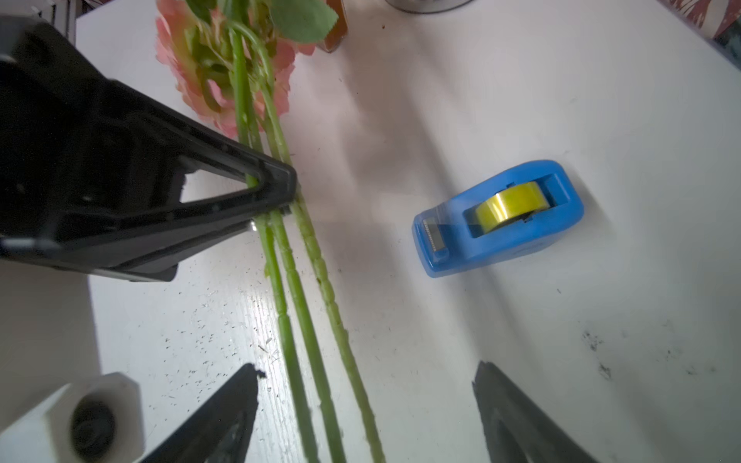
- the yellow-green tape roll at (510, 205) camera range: 17.9 cm.
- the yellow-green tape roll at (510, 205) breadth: 2.1 cm.
